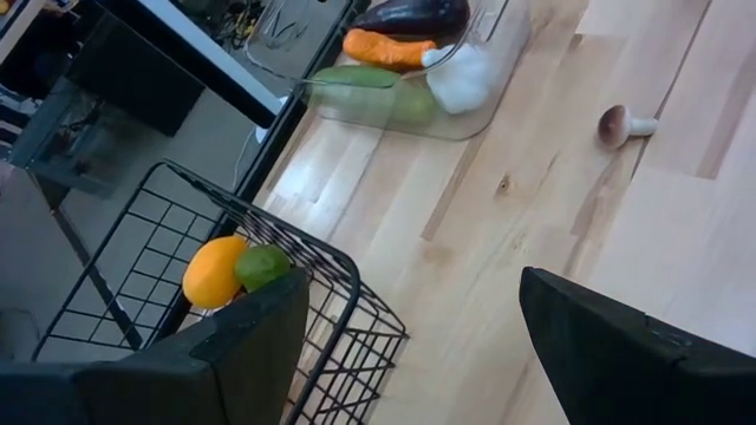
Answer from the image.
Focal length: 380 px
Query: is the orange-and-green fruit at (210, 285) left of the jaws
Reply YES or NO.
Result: YES
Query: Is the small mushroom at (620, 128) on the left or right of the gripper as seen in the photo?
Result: right
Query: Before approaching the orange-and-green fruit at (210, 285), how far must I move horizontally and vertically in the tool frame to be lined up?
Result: 0.178 m left and 0.136 m down
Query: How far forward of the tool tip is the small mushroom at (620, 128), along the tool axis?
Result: 0.173 m
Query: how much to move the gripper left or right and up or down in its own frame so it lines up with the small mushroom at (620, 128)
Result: 0.156 m right and 0.023 m up
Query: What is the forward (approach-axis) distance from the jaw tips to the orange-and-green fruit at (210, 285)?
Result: 0.231 m
